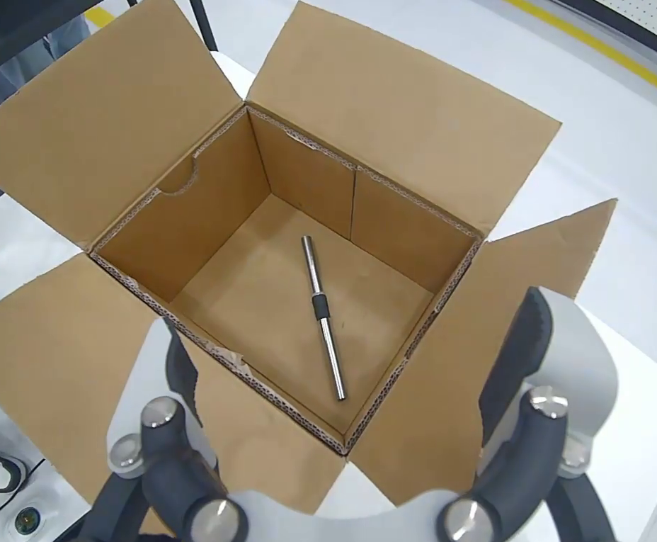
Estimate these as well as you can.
### I'd like the distance from the camera to the point at column 167, row 263. I need it in centimeters.
42.5 cm

### How far is the point at column 643, row 83 from me, looking through this camera? I need it in centimeters.
147.7 cm

### Am I right that the point at column 216, row 384 is closer to the camera than the point at column 350, row 179, or not? True or false?
true

### What's the extra depth of the point at column 122, row 198 beyond the point at column 81, row 365? I need it in centimeters.
7.3 cm

### Determine whether the point at column 608, row 302 is located at a distance greater than 63 cm from the camera. True or false?
true

